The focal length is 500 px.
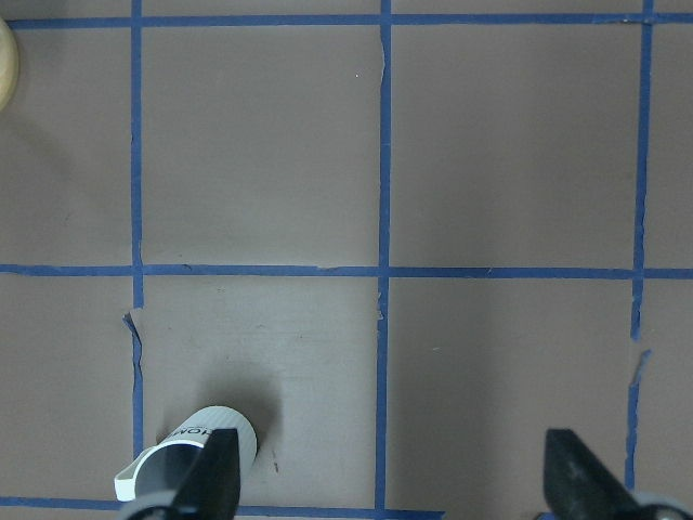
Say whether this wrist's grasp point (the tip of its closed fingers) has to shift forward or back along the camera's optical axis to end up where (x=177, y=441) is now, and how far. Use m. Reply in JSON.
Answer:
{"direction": "forward", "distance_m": 0.236}

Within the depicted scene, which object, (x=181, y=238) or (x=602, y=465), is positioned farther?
(x=181, y=238)

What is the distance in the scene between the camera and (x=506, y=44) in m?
0.470

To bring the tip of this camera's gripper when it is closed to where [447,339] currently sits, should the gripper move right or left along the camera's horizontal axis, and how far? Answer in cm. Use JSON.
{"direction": "right", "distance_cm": 8.2}

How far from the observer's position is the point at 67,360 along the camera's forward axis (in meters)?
0.500

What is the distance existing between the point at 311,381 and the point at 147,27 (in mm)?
377

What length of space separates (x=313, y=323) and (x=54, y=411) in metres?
0.276

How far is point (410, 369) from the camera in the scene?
1.600 ft

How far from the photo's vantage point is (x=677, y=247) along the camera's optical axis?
0.472 meters

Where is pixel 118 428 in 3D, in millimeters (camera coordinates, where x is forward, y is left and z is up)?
(501, 231, -166)

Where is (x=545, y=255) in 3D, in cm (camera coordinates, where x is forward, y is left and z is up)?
(47.7, -18.6, 0.7)

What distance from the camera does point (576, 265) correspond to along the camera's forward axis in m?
0.477

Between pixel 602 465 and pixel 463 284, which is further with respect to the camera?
pixel 463 284

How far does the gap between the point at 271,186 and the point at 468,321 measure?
230 millimetres

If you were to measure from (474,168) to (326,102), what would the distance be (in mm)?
154

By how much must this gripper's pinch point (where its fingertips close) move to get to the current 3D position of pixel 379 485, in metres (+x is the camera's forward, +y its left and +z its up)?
(0.333, -0.017, -0.162)

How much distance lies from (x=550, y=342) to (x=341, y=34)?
0.355 metres

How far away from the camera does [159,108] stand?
1.593ft

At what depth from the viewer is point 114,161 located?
0.490 metres

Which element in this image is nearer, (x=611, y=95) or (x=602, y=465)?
(x=602, y=465)

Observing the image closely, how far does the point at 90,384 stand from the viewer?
1.642ft

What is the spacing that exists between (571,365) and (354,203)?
25.9 cm

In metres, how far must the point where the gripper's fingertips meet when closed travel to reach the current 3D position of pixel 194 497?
0.068

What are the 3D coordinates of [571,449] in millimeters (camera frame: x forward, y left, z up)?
(131, -58, -49)

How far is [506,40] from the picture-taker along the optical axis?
469mm
